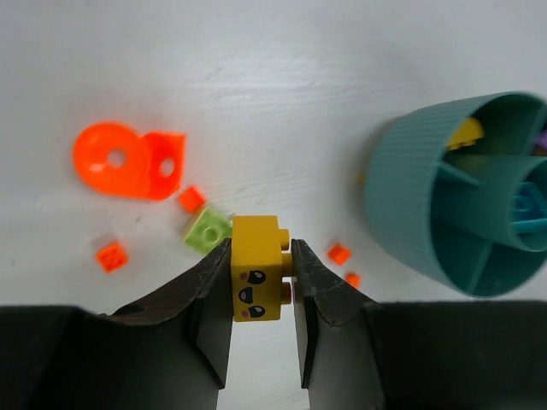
From the lens, the spot at [95, 74] is about 22 cm away.
The distance from the spot at [430, 15] to the spot at [285, 242] is 28 cm.
Weighing the spot at [149, 180] against the spot at [376, 274] for camera distance, the nearer is the spot at [149, 180].
Of the spot at [126, 89] and the spot at [285, 242], the one with the larger depth is the spot at [126, 89].
Along the camera's viewing axis, the spot at [107, 202] is 24 cm out.
As the crow flies, the spot at [149, 180] to the spot at [126, 89] is 7 cm.
Relative to the camera, the spot at [430, 15] sits at a depth of 30 cm.
